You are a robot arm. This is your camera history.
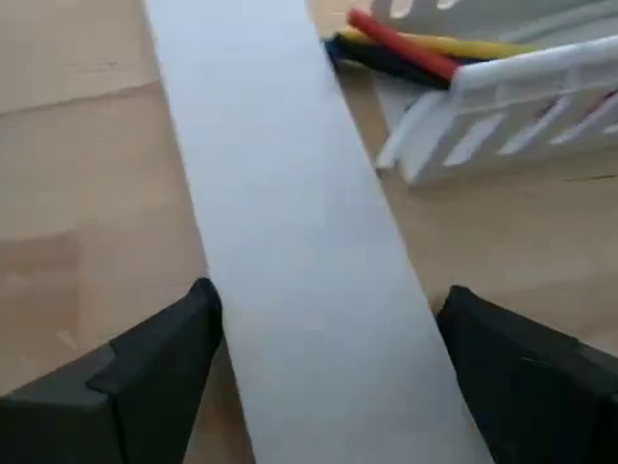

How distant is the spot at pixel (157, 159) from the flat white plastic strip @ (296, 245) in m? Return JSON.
{"estimate_m": 0.053}
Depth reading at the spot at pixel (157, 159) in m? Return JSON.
{"estimate_m": 0.126}
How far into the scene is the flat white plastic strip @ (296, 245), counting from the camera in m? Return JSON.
{"estimate_m": 0.108}
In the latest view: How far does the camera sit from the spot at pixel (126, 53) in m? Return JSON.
{"estimate_m": 0.139}
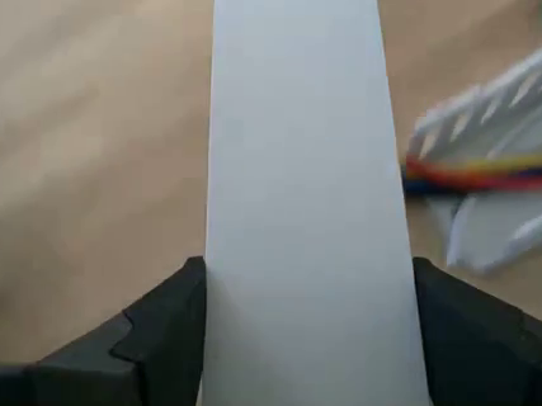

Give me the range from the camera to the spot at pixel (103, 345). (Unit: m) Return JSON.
{"estimate_m": 0.061}
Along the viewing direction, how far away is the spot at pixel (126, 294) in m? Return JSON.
{"estimate_m": 0.204}
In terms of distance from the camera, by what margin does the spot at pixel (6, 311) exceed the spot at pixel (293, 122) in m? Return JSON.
{"estimate_m": 0.102}
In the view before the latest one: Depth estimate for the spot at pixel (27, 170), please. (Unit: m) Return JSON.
{"estimate_m": 0.125}
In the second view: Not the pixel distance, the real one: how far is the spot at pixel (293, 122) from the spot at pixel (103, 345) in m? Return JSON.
{"estimate_m": 0.076}
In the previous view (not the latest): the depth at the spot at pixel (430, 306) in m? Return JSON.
{"estimate_m": 0.111}
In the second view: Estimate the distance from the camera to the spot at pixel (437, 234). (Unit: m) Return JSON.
{"estimate_m": 0.179}
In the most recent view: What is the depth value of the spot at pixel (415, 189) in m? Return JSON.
{"estimate_m": 0.188}
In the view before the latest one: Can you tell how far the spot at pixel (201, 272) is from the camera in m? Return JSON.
{"estimate_m": 0.115}
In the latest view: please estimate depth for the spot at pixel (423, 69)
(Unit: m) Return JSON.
{"estimate_m": 0.209}
